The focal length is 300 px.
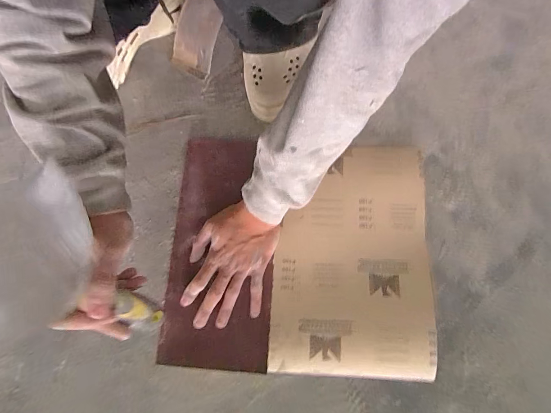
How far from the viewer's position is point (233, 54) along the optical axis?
49.4cm

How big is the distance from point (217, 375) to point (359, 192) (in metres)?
0.300

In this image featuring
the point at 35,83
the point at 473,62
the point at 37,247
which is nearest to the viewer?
the point at 37,247

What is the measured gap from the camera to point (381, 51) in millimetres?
191

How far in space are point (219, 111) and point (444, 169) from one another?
346 millimetres

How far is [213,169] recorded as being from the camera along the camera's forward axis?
44.3cm

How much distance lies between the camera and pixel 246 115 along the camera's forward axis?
0.457 meters

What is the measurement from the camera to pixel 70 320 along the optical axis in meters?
0.243

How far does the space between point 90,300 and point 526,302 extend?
1.605 ft

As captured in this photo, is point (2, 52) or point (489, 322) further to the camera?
point (489, 322)

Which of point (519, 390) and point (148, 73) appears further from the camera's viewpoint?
point (148, 73)

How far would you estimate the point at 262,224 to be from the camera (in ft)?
1.251

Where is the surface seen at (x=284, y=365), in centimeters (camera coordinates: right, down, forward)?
(1.1, 19.3, 36.3)

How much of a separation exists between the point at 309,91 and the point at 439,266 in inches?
12.36

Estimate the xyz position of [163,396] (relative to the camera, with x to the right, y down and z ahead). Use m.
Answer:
(-0.137, 0.233, 0.366)

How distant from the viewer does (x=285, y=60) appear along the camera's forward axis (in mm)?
421

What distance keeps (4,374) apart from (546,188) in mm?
752

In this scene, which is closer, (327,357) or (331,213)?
(327,357)

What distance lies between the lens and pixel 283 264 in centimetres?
40.2

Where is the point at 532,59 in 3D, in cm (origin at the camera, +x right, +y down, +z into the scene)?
(41.5, -23.8, 48.3)

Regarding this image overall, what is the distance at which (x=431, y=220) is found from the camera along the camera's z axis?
0.412 m

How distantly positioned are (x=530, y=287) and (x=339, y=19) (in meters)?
0.418

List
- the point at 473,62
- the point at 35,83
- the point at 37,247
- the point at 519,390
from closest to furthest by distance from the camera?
the point at 37,247 < the point at 35,83 < the point at 519,390 < the point at 473,62
